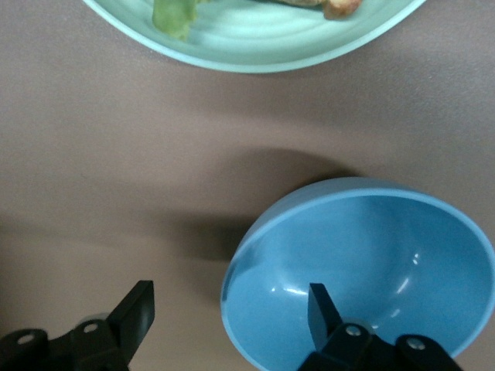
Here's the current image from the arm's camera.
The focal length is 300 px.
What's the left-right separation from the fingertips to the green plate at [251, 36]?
Right by 1.1 cm.

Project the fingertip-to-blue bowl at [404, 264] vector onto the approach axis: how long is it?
Around 2.8 cm.

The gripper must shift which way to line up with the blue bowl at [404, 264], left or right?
Right.

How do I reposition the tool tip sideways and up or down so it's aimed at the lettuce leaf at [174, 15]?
Left by 2.0 cm; up by 13.6 cm.

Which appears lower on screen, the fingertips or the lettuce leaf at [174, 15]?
The fingertips.

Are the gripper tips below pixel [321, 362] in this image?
No.

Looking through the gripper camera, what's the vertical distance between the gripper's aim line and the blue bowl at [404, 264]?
Up by 1.1 cm.

